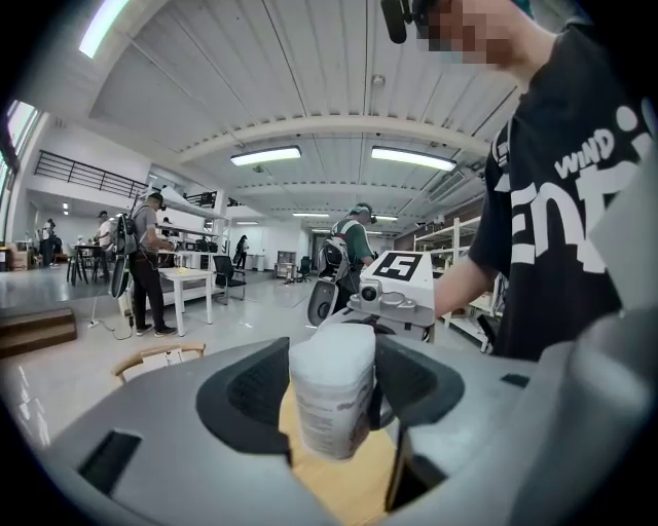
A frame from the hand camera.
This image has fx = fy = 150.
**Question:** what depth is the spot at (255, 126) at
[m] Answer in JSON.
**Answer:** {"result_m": 1.67}

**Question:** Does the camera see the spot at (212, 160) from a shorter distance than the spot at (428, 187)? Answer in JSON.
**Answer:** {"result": true}

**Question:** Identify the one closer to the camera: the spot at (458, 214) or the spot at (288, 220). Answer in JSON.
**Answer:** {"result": "spot at (458, 214)"}

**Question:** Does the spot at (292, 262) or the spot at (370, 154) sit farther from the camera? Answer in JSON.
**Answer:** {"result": "spot at (292, 262)"}

